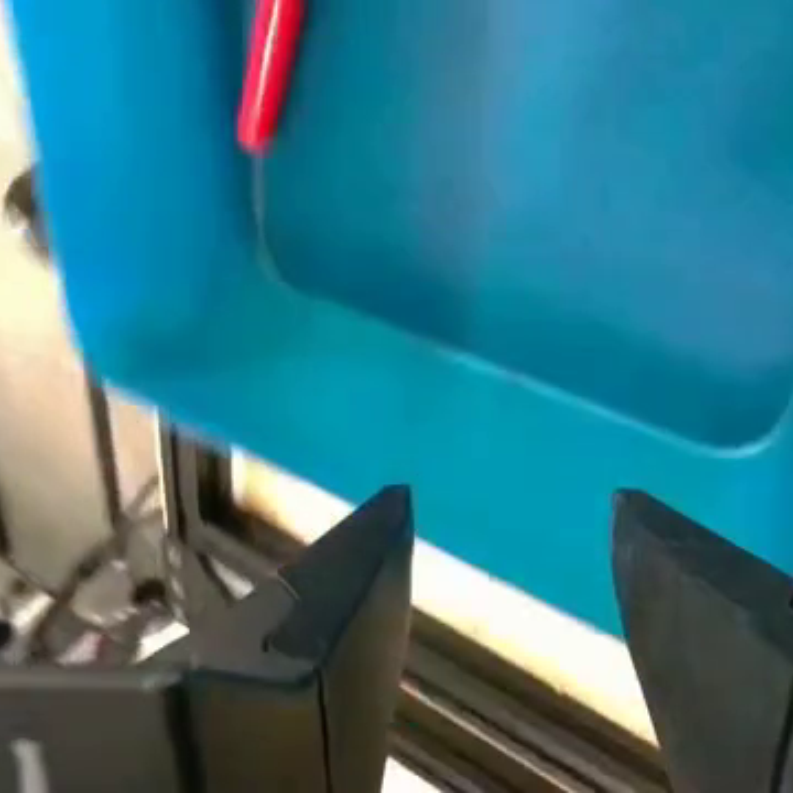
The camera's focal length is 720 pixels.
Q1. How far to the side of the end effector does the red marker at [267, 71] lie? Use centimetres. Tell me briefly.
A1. Should be 6.3 cm left.

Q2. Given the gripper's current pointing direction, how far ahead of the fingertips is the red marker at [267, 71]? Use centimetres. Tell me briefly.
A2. Approx. 11.9 cm.

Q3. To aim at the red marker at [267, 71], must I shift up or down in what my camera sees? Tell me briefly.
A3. Up.

